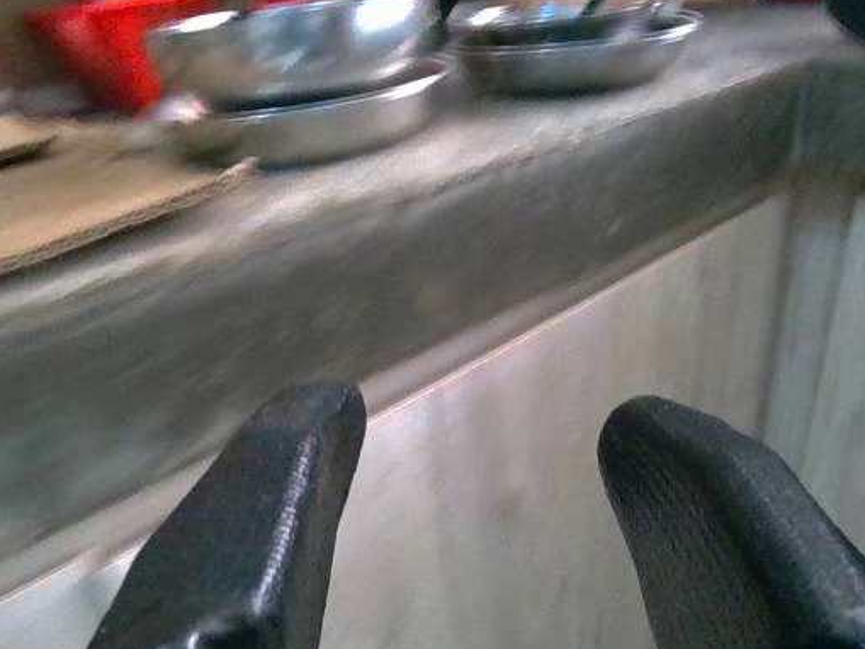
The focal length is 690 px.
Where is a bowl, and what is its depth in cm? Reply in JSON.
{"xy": [347, 43], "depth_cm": 31.5}
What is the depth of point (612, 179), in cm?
35.3
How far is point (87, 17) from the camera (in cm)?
47.0
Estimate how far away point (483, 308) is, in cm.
32.7
